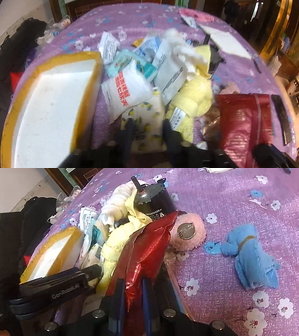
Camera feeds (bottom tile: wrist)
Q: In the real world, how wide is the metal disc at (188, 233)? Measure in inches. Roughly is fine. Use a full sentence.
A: For the metal disc at (188, 233), the width is 1 in.
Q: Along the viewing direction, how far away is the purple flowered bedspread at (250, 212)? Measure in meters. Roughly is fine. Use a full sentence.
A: The purple flowered bedspread at (250, 212) appears at a camera distance of 0.17 m.
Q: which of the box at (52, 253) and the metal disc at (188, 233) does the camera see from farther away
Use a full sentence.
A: Between the box at (52, 253) and the metal disc at (188, 233), the object deeper in the scene is the box.
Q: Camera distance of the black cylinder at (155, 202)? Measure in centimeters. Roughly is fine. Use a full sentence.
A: In this image, the depth of the black cylinder at (155, 202) is roughly 23 cm.
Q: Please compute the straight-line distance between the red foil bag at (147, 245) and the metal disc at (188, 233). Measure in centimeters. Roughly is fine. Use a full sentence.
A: The distance from the red foil bag at (147, 245) to the metal disc at (188, 233) is 8 cm.
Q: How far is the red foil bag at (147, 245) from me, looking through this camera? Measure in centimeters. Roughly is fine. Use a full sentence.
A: The depth of the red foil bag at (147, 245) is 13 cm.
